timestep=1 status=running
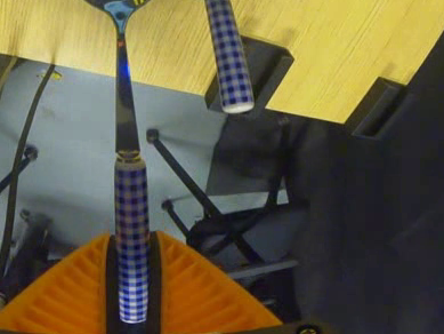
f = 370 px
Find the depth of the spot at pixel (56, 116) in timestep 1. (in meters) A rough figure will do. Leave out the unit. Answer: 1.11
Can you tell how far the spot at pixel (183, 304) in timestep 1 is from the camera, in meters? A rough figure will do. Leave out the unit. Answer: 0.10
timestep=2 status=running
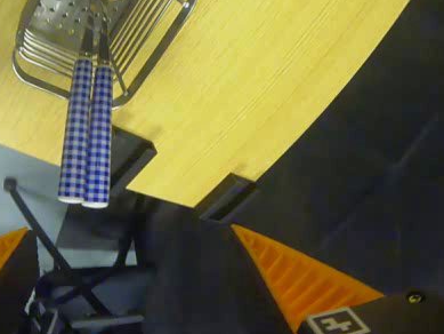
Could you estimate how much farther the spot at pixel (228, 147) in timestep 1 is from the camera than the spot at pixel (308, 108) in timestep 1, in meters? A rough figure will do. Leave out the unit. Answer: 0.92
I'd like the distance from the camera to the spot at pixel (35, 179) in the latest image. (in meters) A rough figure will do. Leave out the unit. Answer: 1.18
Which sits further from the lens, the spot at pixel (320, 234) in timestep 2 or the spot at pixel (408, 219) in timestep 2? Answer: spot at pixel (320, 234) in timestep 2
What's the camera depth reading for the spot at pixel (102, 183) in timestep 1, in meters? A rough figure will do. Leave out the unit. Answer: 1.38
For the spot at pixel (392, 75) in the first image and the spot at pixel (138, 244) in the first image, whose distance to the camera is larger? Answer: spot at pixel (392, 75) in the first image
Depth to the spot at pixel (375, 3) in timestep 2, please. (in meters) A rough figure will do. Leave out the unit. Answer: 0.38
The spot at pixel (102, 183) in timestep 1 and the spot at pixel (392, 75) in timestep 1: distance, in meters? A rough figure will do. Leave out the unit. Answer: 1.21
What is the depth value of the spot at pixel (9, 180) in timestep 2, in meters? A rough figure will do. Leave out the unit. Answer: 1.14
